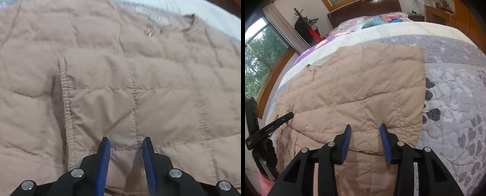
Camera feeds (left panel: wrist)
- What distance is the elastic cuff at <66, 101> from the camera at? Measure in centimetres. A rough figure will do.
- The depth is 12 cm.
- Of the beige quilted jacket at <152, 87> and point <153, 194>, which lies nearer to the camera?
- It's point <153, 194>.
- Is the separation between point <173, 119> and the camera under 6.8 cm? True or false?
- False
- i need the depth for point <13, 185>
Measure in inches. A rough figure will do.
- I'd say 4 in.
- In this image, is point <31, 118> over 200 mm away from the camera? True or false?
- False
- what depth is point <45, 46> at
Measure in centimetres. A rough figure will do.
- Point <45, 46> sits about 16 cm away.
